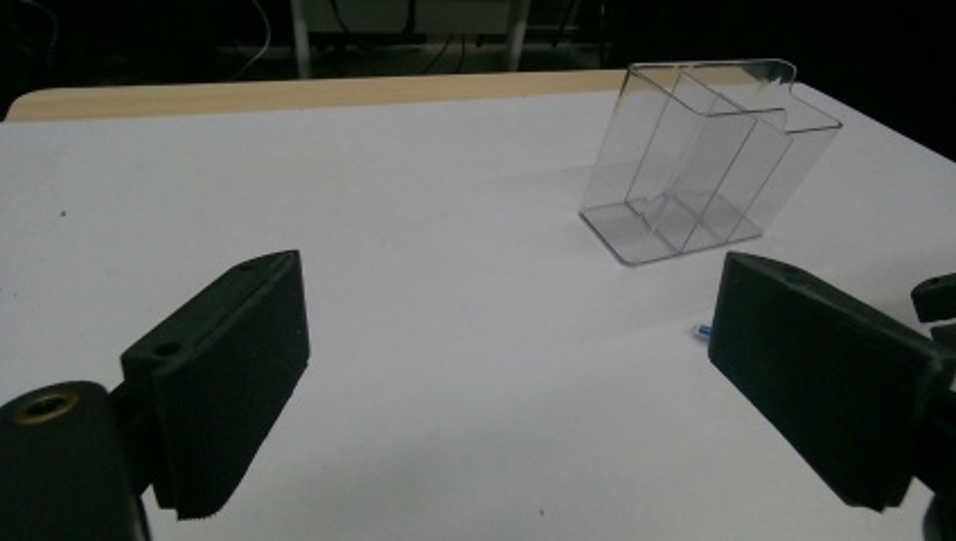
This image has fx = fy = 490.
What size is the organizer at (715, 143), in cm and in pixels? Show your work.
Physical size: about 13.6 cm
Edges: (594, 166), (817, 157)
Size in pixels = sqrt((817 - 594)^2 + (166 - 157)^2) = 223 px
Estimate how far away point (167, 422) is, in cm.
6.0
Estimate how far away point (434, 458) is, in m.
0.198
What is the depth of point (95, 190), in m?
0.284
